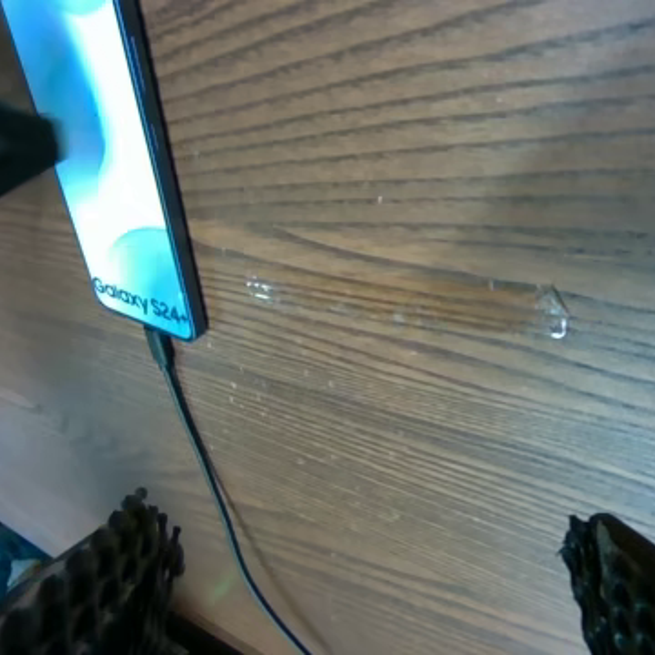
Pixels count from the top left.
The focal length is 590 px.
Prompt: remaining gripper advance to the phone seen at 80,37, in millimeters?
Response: 165 mm forward.

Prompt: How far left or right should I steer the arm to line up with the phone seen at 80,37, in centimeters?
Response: 11 cm left, approximately.

